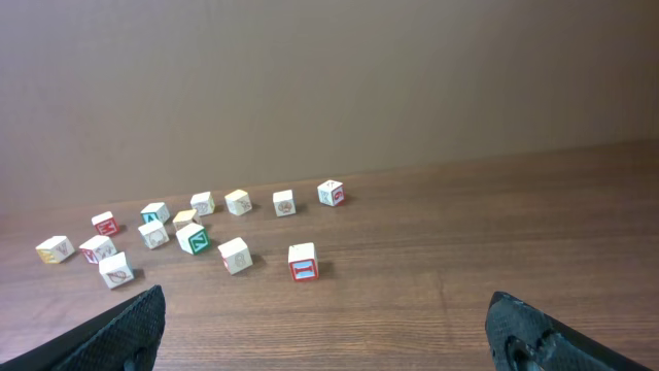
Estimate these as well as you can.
**Question:** Figure out the distance from the fingertips to the white cube at x=234, y=250. I need it in inches. A rough figure will do. Tell me briefly.
**Answer:** roughly 13 in

